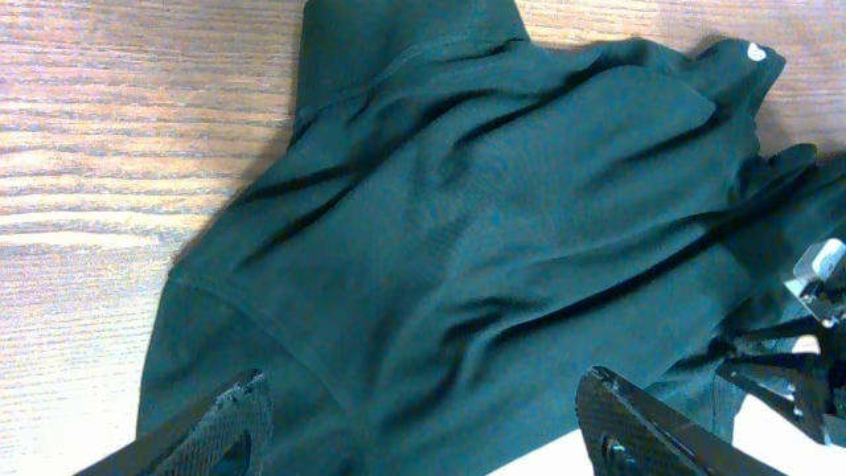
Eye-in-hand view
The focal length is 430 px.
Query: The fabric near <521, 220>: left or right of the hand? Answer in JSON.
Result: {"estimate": "right"}
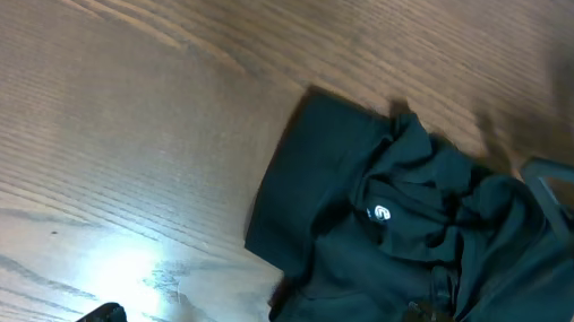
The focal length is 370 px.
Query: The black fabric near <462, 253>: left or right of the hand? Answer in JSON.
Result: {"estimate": "right"}
